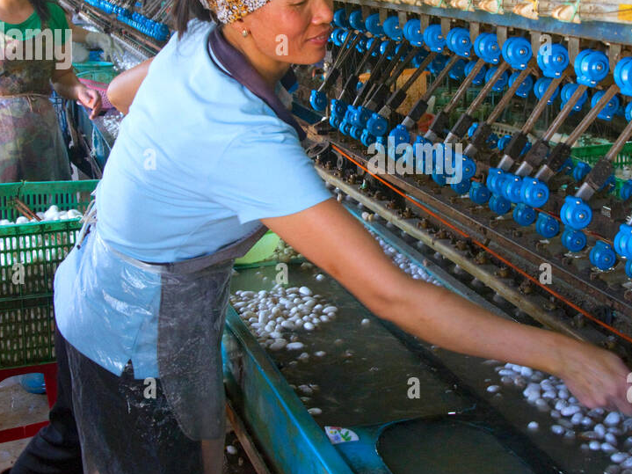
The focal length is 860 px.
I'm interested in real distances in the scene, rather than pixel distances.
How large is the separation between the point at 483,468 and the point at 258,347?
31.8 inches

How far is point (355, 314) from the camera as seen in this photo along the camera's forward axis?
114 inches

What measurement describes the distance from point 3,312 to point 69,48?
4.77 feet

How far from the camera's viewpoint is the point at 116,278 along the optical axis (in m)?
1.79

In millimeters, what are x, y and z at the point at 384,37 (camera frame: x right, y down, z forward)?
(291, -850, 3623)

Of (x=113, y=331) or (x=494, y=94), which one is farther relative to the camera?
(x=494, y=94)

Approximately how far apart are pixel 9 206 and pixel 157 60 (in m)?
1.77

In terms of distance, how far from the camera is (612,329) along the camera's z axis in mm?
2087

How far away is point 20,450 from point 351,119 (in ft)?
6.03

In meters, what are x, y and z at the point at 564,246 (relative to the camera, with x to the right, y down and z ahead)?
(0.72, 0.03, 2.43)

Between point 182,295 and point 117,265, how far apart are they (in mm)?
140

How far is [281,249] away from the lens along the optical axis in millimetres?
3431

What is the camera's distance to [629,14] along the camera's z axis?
1629 millimetres

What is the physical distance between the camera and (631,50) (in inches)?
77.4

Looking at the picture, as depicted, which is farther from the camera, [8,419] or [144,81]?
[8,419]

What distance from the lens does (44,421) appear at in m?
3.40

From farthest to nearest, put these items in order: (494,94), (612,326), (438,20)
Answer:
(494,94) → (438,20) → (612,326)

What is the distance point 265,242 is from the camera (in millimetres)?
3359

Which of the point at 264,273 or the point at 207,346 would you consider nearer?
the point at 207,346

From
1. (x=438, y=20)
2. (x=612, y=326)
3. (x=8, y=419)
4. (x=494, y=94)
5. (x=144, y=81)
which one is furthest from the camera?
(x=494, y=94)

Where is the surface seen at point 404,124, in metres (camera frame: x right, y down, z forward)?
(0.34, -0.44, 3.30)

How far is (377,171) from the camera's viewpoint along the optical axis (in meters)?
3.40

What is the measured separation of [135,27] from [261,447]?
18.6ft
